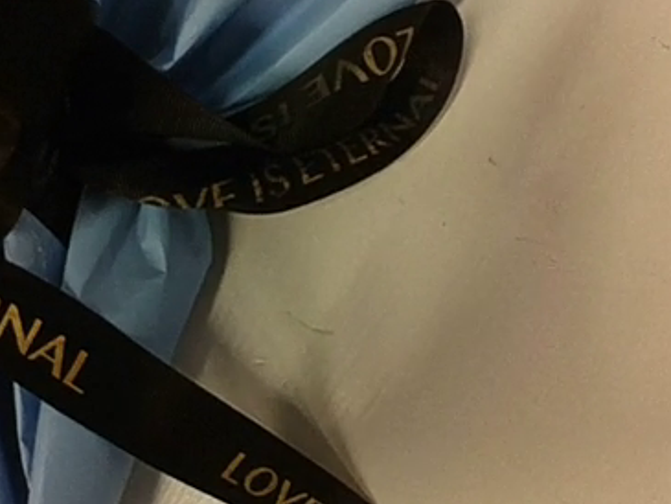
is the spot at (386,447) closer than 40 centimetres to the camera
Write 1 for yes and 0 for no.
1

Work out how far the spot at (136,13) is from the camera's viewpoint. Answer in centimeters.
Approx. 15.7 centimetres

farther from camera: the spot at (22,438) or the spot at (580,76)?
The spot at (580,76)

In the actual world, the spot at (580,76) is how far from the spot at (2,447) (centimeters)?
Approx. 20.3 centimetres

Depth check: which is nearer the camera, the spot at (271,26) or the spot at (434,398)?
The spot at (271,26)

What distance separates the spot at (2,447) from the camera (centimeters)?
Approx. 13.9 centimetres

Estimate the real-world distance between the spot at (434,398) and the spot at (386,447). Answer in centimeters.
Approx. 2.0 centimetres

